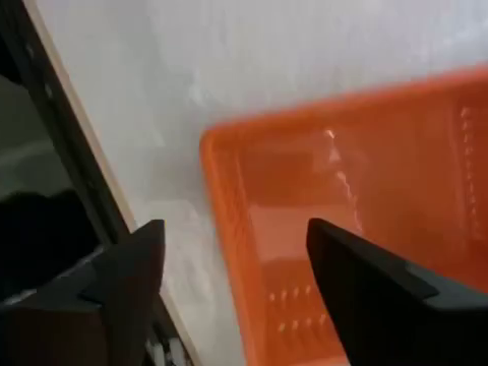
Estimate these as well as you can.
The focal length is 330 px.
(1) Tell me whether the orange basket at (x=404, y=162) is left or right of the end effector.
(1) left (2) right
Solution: 2
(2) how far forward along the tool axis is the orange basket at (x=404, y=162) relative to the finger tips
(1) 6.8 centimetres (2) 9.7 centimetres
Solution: 2
